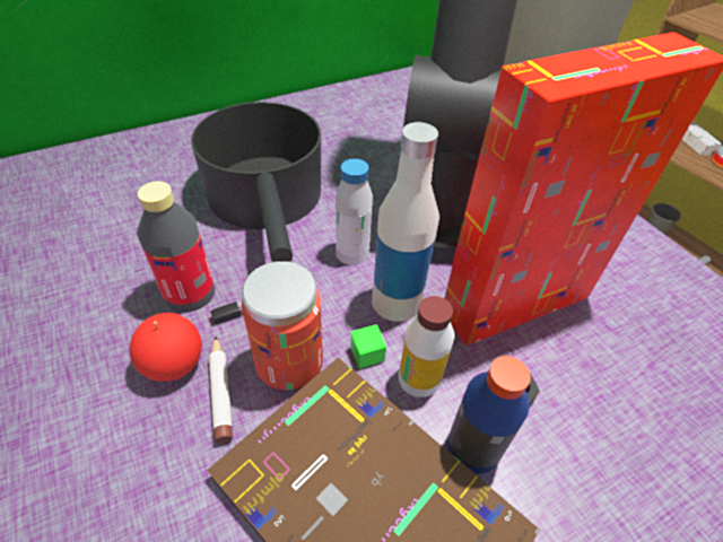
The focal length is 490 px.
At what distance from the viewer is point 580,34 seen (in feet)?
6.019

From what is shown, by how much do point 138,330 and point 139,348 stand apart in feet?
0.068

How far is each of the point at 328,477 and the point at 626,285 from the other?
44.1 centimetres

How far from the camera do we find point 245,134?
738 mm

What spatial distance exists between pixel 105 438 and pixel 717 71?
619 millimetres

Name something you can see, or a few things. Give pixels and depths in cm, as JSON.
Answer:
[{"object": "plug", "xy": [226, 313], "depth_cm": 55.6}, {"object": "block", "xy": [367, 346], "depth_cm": 51.4}, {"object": "bottle", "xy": [407, 228], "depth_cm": 46.8}]

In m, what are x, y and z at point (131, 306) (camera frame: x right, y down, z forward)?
(-0.267, 0.041, 0.575)

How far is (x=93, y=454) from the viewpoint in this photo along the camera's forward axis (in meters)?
0.458

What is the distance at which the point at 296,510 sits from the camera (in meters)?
0.415

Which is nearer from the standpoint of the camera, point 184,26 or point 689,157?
point 184,26

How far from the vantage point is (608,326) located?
22.76 inches

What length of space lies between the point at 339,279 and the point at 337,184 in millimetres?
189

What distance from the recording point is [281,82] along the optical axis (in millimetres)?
903

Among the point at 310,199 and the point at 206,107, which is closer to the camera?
the point at 310,199

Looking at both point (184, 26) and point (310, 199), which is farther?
point (184, 26)

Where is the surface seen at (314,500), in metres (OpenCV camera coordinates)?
(-0.040, 0.196, 0.421)

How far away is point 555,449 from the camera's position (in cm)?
47.6

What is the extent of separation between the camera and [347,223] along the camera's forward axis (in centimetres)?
57.9
